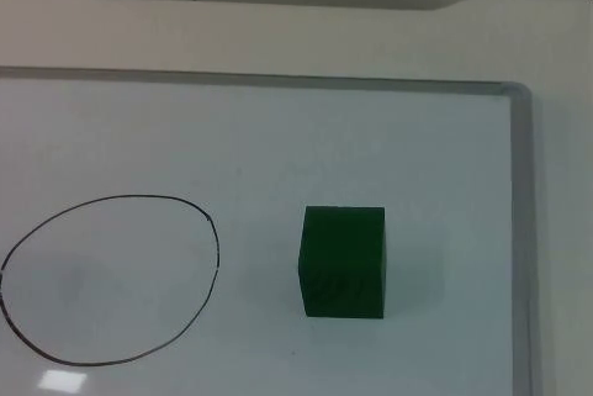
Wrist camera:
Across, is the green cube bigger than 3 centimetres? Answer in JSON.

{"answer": true}

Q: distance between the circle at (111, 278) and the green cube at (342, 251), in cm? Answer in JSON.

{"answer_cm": 16.8}

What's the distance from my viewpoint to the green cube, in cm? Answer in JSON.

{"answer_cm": 43.4}

